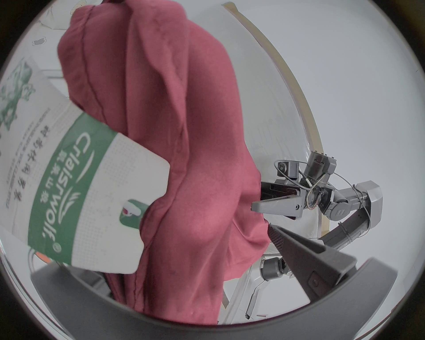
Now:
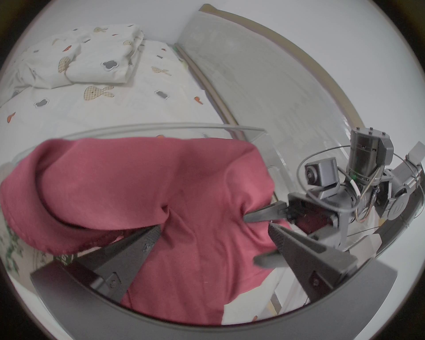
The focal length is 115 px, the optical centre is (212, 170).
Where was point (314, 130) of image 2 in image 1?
[279, 146]
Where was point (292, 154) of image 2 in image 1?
[256, 160]
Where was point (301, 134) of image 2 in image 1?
[267, 146]
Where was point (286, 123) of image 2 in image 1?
[258, 133]
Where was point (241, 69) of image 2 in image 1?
[235, 74]
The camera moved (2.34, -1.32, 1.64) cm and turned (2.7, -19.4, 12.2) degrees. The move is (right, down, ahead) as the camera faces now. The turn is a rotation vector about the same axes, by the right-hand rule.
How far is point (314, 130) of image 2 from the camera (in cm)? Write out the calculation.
Same point in image 1: (279, 146)
Lens distortion: too large to triangulate
Depth ≈ 23.6 cm
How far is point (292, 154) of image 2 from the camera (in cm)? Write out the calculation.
Same point in image 1: (256, 160)
Lens distortion: too large to triangulate
Depth ≈ 29.2 cm
